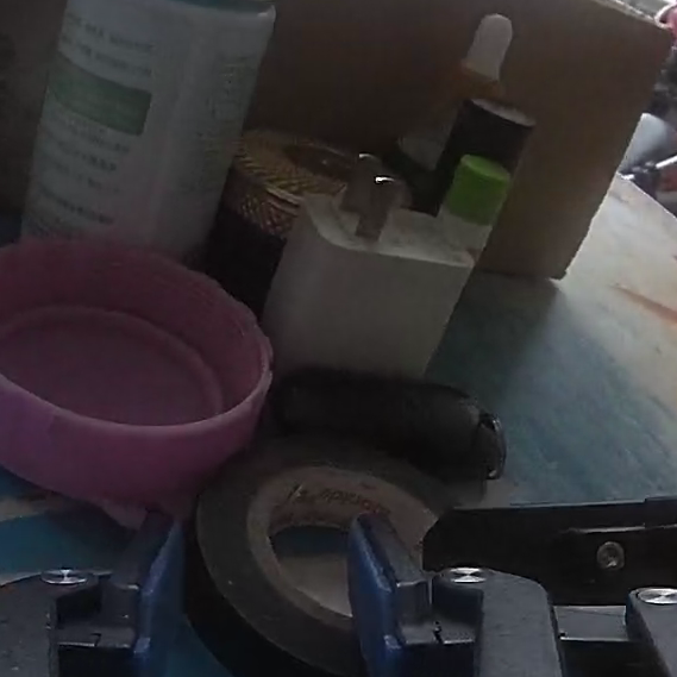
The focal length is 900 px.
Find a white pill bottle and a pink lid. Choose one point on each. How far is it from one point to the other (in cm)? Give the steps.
White pill bottle: at (158, 71), depth ≈ 19.4 cm
Pink lid: at (111, 369), depth ≈ 20.4 cm
Gap in the image plane ≈ 6.8 cm
Depth gap = 20.4 - 19.4 = 1.0 cm
Straight-line distance = sqrt(gap in the image plane^2 + depth gap^2) = sqrt(6.8^2 + 1.0^2) = 6.9 cm
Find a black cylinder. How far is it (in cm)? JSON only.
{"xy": [390, 417], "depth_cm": 20.0}
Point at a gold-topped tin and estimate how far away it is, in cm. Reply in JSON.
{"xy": [283, 167], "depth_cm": 23.4}
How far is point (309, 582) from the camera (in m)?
0.167
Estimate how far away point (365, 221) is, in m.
0.203
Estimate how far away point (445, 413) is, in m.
0.206
